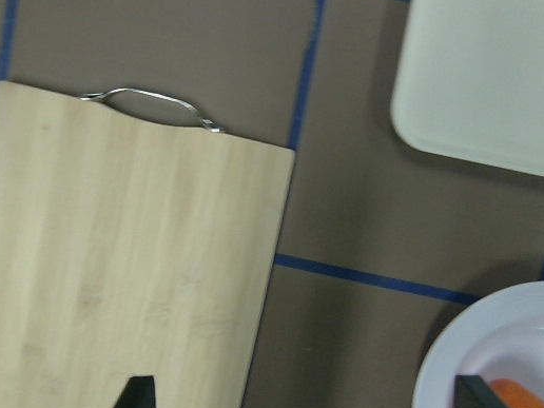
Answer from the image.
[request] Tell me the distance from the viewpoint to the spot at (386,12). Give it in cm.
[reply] 40.9
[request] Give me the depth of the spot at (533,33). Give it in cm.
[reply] 41.4
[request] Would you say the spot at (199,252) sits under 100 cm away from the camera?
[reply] Yes.
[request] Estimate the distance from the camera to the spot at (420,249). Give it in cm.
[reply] 42.9
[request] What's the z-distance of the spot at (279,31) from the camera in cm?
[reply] 40.6
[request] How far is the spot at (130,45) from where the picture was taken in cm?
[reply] 40.0
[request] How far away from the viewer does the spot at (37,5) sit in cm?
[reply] 39.3
